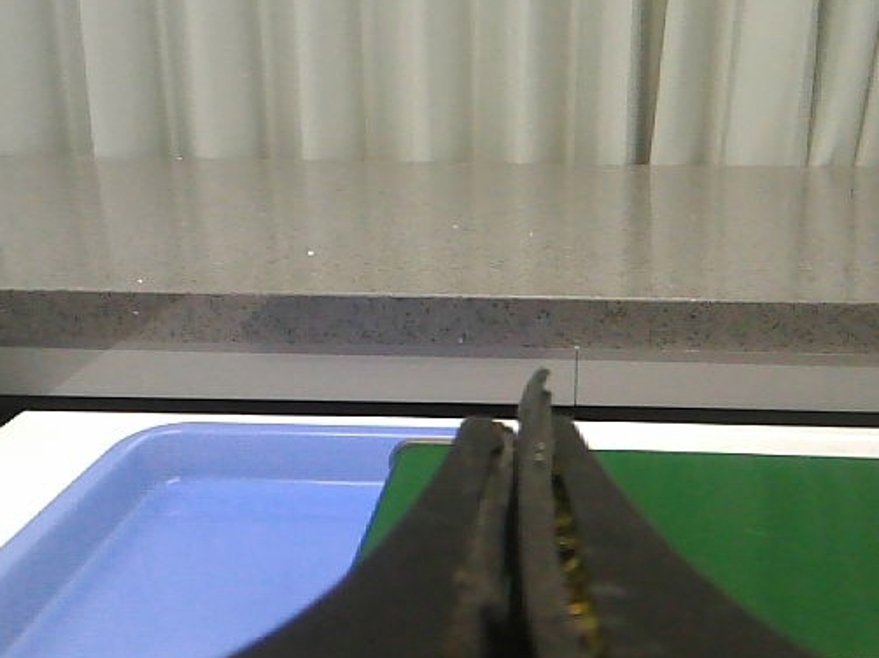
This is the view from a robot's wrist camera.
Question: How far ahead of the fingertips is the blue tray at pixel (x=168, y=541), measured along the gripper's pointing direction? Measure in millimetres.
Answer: Looks like 288 millimetres.

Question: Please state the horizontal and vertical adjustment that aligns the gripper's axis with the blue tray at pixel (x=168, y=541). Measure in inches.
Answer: It's 7.1 inches left and 8.6 inches down.

